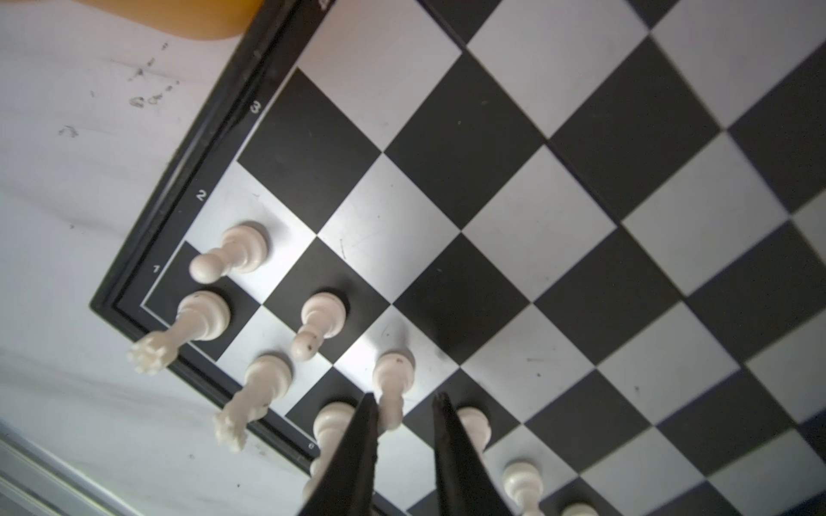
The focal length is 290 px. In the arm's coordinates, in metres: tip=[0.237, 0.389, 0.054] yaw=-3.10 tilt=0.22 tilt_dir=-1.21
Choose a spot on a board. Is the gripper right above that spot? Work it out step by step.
Board: at (543, 178)
Going straight down, the gripper lands at: (398, 409)
Error right in the picture ≈ 0.045 m
Error up in the picture ≈ 0.069 m
Picture right, in the arm's axes = (cos(yaw), sin(yaw)) = (cos(-3.10), sin(-3.10)) = (-0.999, -0.042)
Picture up, in the arm's axes = (-sin(yaw), cos(yaw)) = (0.042, -0.999)
Move = error right × picture right + error up × picture up = 0.045 × (-0.999, -0.042) + 0.069 × (0.042, -0.999) = (-0.042, -0.071) m
New position = tip + move = (0.237, 0.389) + (-0.042, -0.071) = (0.195, 0.318) m
Distance to move = √((-0.042)² + (-0.071)²) = 0.082 m
Lined up (within 0.02 m)? 0.082 ≥ 0.02, so no
